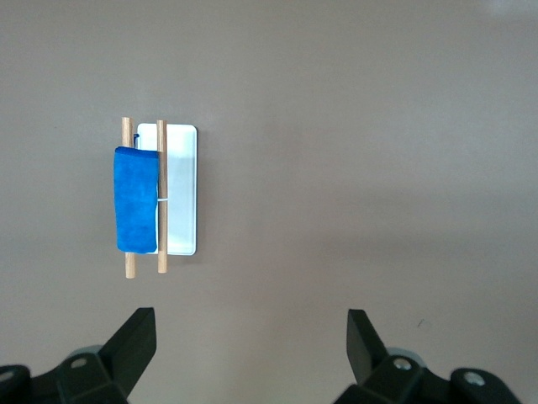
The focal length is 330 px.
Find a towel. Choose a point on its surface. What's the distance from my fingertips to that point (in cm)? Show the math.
Where the fingertips would meet: at (251, 328), depth ≈ 16.4 cm
Towel: at (135, 166), depth ≈ 46.1 cm
Ahead = object depth - fingertip depth = 46.1 - 16.4 = 29.7 cm
Right of the fingertips ≈ -18.3 cm
Down from the fingertips ≈ -11.8 cm
Total distance = sqrt(ahead^2 + right^2 + down^2) = sqrt(29.7^2 + (-18.3)^2 + (-11.8)^2) = 36.8 cm
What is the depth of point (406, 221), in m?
0.618
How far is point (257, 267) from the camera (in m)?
0.630
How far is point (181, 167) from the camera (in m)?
0.599
